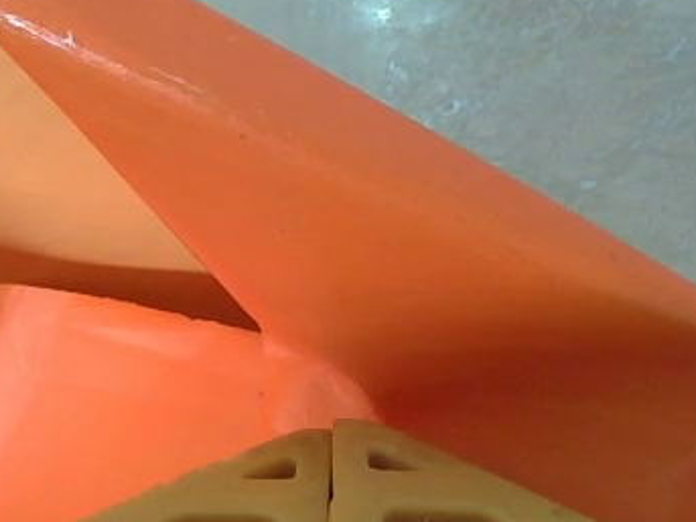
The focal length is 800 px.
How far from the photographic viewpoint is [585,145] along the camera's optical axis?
265mm

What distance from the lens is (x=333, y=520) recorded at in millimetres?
72

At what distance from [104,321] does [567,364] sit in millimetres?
72

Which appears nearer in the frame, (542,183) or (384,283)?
(384,283)

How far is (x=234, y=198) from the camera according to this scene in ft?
0.248

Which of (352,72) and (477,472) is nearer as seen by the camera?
(477,472)

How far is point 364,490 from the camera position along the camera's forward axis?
0.254ft

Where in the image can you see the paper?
(96, 366)

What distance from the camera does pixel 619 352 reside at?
0.088 metres

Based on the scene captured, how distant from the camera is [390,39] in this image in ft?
1.060

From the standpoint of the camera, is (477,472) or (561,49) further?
(561,49)

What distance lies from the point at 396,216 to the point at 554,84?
221 millimetres

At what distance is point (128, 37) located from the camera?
0.222ft

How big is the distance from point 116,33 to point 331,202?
0.024m

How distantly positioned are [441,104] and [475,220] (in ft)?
0.761

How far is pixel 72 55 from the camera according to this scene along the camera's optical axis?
0.212 feet

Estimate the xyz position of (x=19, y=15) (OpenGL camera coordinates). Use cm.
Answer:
(-2.7, 2.0, -6.3)

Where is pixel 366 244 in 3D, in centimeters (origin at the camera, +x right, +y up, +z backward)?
(0.2, 0.2, -7.9)
